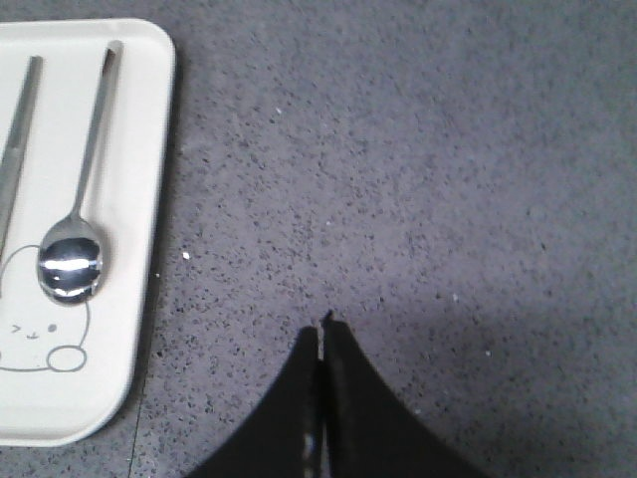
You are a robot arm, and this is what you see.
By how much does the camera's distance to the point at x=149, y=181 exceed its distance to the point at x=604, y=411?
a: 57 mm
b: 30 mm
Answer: a
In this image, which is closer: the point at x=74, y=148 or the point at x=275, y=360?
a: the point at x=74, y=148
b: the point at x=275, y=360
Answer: b
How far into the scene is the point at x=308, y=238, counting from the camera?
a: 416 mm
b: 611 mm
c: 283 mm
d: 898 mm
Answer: c
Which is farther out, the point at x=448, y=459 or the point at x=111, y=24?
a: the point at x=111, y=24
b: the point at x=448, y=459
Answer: a
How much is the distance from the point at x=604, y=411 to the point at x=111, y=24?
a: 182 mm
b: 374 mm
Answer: b
